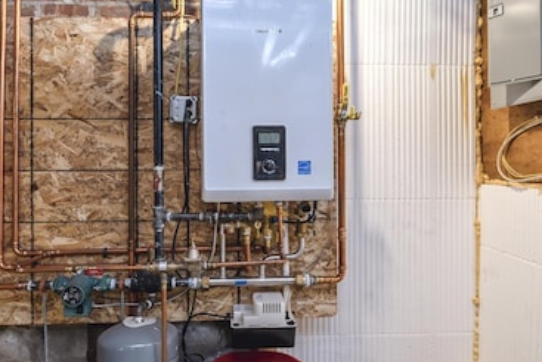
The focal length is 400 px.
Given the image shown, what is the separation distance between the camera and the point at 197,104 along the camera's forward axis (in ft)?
5.20

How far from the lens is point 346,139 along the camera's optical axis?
1.81m

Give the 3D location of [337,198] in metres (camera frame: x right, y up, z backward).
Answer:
(0.27, -0.07, -1.72)

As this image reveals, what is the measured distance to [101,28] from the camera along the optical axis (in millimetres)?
1597

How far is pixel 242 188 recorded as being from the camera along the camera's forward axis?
4.53ft

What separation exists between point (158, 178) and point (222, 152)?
307 mm

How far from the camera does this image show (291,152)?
1.40 m

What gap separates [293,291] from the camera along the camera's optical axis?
1714 millimetres

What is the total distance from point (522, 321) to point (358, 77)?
1186 millimetres

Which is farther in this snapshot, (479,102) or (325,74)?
(479,102)

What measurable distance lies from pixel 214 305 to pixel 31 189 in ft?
2.90

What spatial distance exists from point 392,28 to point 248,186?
1.03 metres

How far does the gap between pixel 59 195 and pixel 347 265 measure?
1.26 meters

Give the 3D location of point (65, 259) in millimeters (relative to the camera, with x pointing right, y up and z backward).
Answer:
(-842, -318, -1597)

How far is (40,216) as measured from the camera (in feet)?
5.17

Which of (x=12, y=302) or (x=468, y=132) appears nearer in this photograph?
(x=12, y=302)

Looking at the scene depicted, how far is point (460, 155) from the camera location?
1890 mm

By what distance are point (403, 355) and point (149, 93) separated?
1.61m

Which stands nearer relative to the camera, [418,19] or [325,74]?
[325,74]

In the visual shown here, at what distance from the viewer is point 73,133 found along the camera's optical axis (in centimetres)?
159

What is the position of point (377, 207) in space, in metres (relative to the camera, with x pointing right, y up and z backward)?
(0.47, -0.12, -1.84)
